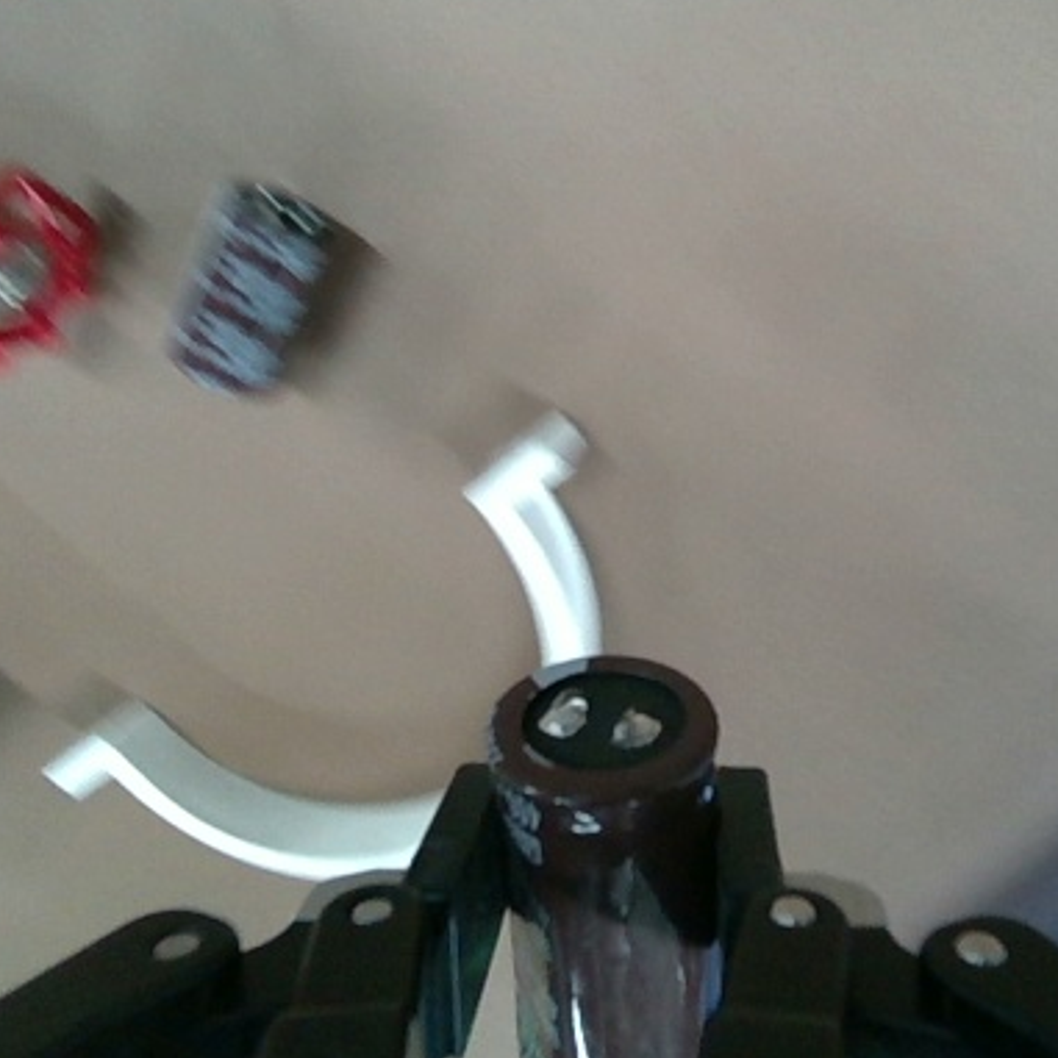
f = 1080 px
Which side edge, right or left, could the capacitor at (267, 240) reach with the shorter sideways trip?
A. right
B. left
B
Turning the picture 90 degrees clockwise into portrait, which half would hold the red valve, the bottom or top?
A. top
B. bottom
A
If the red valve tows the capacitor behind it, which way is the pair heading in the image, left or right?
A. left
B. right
A
